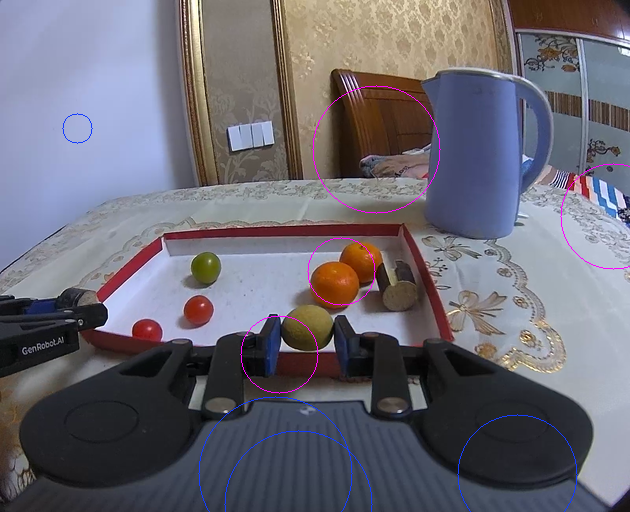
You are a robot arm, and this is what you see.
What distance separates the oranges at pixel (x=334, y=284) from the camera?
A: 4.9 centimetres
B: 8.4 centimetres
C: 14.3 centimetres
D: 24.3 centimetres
D
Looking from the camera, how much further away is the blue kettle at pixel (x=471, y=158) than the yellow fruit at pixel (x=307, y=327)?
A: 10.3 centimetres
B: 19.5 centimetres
B
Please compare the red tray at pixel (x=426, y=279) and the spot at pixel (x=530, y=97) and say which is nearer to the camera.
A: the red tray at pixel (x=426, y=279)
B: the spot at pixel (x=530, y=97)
A
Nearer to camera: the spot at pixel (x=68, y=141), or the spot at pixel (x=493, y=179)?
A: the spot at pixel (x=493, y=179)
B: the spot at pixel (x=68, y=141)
A
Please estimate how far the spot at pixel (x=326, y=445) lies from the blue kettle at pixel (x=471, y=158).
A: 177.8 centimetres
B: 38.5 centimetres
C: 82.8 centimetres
B
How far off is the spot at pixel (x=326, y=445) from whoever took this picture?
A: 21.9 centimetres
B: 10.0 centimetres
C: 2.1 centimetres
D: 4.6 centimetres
D
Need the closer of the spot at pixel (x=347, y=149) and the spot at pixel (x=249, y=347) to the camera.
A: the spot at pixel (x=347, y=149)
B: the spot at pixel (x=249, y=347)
B
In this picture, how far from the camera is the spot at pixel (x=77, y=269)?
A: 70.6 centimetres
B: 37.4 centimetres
B
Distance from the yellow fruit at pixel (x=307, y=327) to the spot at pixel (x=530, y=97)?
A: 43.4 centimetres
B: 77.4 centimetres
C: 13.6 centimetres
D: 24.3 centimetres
A
